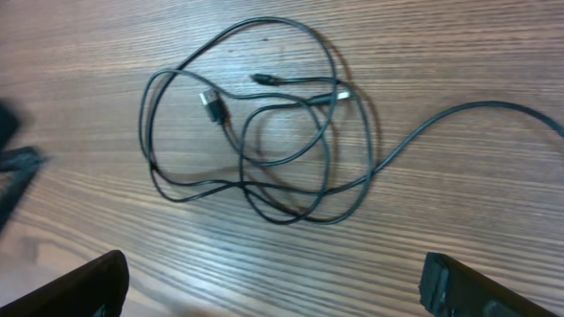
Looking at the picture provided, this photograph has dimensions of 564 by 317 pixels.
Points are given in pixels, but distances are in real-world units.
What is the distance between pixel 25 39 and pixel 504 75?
53.9 cm

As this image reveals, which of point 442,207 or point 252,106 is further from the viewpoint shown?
point 252,106

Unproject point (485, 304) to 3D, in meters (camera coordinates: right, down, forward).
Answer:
(0.046, 0.033, 0.070)

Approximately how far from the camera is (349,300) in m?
0.26

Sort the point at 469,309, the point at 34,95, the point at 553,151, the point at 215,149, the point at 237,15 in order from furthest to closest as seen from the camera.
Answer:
the point at 34,95 → the point at 215,149 → the point at 237,15 → the point at 553,151 → the point at 469,309

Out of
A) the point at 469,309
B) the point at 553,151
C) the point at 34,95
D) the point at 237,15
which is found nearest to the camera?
the point at 469,309

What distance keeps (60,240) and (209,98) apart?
0.32 metres

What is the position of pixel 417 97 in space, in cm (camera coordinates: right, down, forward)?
(9.7, -4.4, 22.0)

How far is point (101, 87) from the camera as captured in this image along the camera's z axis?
35.4 cm

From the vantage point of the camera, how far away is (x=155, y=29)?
312 millimetres

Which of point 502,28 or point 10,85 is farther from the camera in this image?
point 10,85

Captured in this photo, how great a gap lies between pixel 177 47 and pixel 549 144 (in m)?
0.31

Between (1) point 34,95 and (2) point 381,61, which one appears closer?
(2) point 381,61

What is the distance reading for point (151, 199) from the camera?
341 mm

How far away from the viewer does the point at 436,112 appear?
8.54 inches

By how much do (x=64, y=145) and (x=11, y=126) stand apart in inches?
11.75

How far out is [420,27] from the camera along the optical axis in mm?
214

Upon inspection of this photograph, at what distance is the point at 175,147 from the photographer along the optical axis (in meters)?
0.32

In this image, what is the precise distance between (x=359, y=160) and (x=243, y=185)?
0.347 ft

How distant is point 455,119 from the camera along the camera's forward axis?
0.21 m

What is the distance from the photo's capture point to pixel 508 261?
0.687 feet

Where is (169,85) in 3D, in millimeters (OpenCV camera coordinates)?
(-114, -74, 312)

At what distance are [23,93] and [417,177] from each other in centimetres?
50.7
